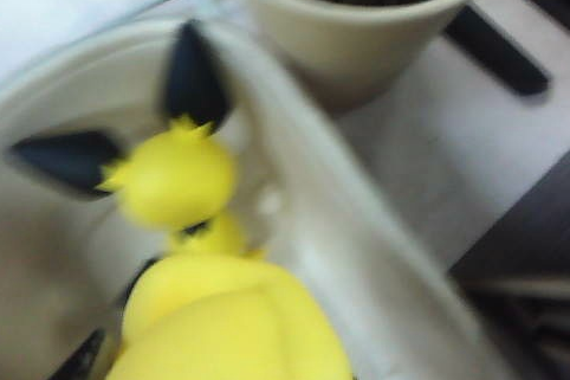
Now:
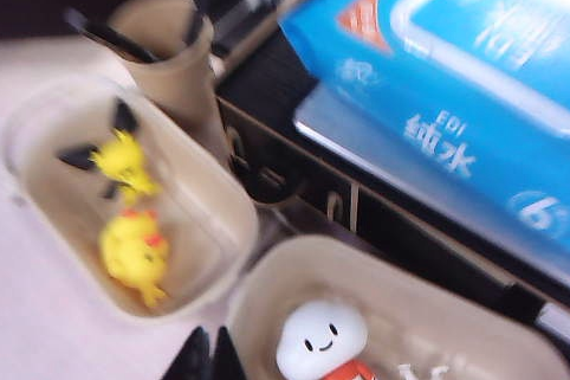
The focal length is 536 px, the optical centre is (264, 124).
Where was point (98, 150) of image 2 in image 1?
[123, 153]
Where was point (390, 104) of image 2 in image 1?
out of view
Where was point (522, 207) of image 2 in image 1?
out of view
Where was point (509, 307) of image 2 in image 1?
out of view
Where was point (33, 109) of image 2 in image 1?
out of view
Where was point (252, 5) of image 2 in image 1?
out of view
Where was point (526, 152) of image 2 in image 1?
out of view
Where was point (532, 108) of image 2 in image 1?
out of view
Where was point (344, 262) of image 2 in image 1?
out of view
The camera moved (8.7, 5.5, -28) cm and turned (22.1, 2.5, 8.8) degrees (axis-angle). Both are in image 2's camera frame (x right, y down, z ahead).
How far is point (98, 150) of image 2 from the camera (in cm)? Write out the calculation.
Same point in image 1: (123, 153)
Lens distortion: small
With the camera's turn undone = (123, 153) rotated by (-22.1, -2.5, -8.8) degrees = (104, 405)
Disparity in y = 405 - 150 = 255 px
Pixels from centre = 405 - 124 = 281 px
Depth = (focal length · move down - pixels from centre · move ahead) / disparity = (536 · 5.5 - 281 · (-28)) / 255 = (2948 - (-7868)) / 255 = 10816 / 255 = 42.4 cm
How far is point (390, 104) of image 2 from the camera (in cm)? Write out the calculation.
Same point in image 1: out of view, so can't triangulate
Depth by eye ≈ 27.2 cm
